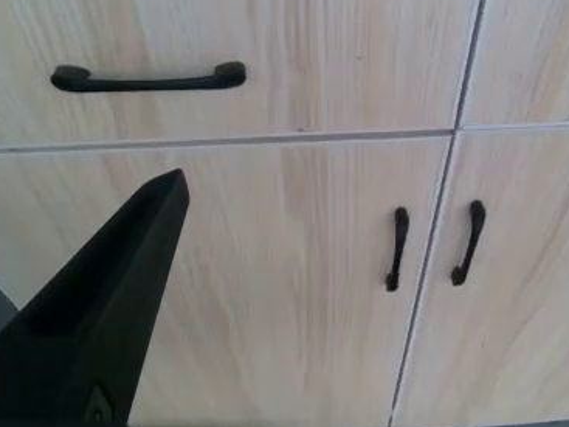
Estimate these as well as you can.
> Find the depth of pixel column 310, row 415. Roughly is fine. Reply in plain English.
Measured from the camera, pixel column 310, row 415 is 1.08 m away.
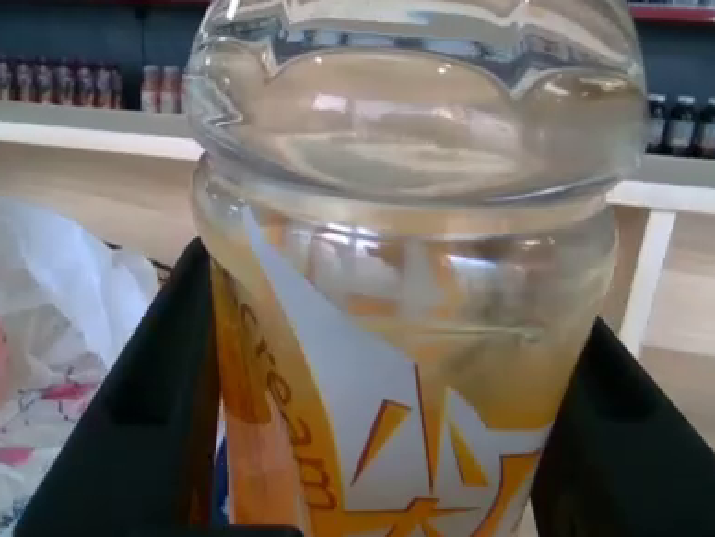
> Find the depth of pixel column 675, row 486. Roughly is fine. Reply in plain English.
Measured from the camera, pixel column 675, row 486 is 0.07 m away.
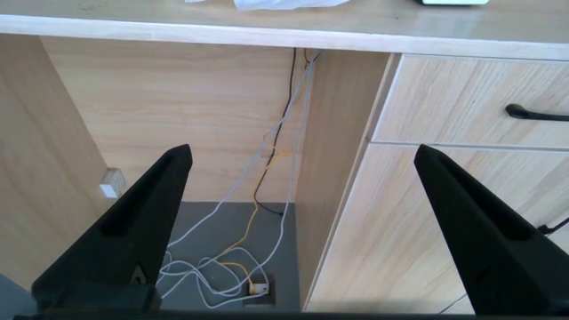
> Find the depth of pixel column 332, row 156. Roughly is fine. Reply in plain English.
Measured from the camera, pixel column 332, row 156 is 0.59 m away.
